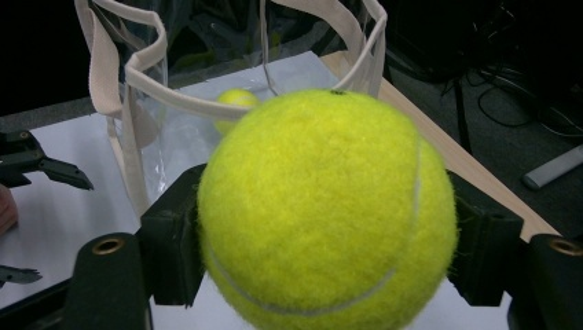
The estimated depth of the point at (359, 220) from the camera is 5.8 centimeters.
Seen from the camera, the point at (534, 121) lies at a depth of 144.7 centimeters.
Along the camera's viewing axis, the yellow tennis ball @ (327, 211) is 5.9 centimeters out.
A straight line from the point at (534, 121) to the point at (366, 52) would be 170.5 centimeters long.
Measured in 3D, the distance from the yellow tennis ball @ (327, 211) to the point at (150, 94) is 13.7 centimeters.
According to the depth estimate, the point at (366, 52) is 18.8 centimeters from the camera.
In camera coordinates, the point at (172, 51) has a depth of 38.7 centimeters.
